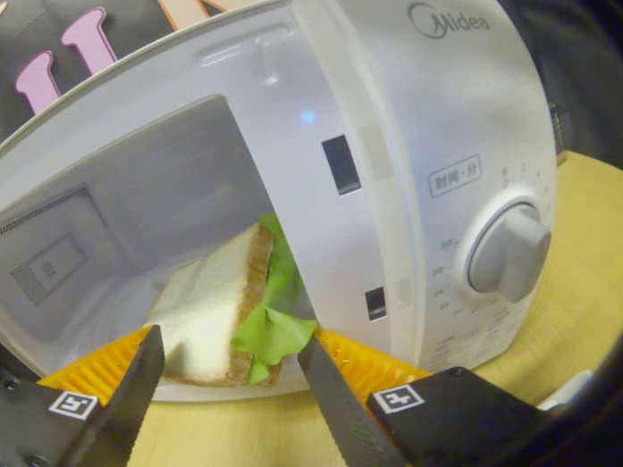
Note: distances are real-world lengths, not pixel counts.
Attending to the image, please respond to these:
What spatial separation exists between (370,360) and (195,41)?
15.8 centimetres

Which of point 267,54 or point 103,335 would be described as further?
point 103,335

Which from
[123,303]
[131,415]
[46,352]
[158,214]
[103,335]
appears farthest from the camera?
[158,214]

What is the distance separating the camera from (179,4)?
29.4cm

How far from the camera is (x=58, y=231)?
10.39 inches

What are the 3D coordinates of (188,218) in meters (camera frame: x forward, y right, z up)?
(0.413, -0.189, 0.025)

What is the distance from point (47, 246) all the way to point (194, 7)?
48.2cm

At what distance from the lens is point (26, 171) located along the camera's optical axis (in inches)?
3.16

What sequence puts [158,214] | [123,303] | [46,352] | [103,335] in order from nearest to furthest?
[46,352] < [103,335] < [123,303] < [158,214]

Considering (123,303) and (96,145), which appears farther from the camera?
(123,303)

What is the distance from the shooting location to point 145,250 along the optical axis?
402mm

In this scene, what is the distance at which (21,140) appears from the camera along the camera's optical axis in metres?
0.072

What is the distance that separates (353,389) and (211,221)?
382 mm

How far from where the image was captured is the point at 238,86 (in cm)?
8.1

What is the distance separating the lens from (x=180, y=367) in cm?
13.2

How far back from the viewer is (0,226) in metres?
0.159

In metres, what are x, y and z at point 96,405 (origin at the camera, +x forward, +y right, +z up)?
(0.053, -0.057, -0.063)

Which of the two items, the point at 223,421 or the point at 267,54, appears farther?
the point at 223,421

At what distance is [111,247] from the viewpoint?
35.8cm

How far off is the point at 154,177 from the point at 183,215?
8.3cm

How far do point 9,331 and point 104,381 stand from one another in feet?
0.614

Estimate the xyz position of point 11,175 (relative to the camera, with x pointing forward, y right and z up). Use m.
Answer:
(0.079, -0.144, 0.030)

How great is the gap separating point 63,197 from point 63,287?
15.7cm
